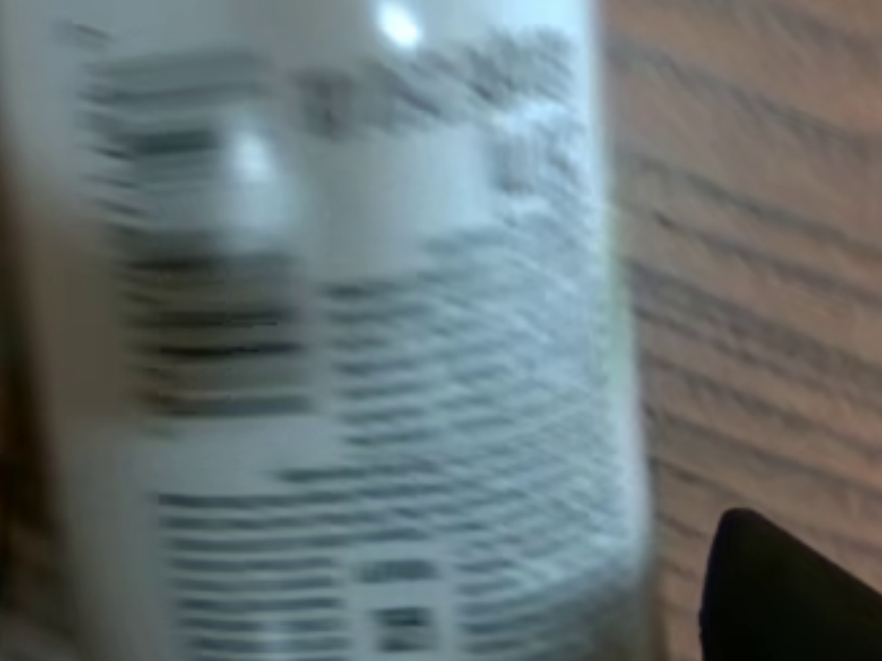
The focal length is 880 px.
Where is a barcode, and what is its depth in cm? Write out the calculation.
Position in the image: (208, 278)
Edges: (172, 58), (228, 416)
Apparent size = √((228 - 172)² + (416 - 58)²) = 362 px
Actual size ≈ 2.6 cm
Distance from the camera = focal length · actual size / apparent size = 880 · 2.6 / 362 = 6.3 cm
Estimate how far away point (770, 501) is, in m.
0.114
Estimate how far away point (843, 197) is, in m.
0.112
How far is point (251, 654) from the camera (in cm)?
6.8
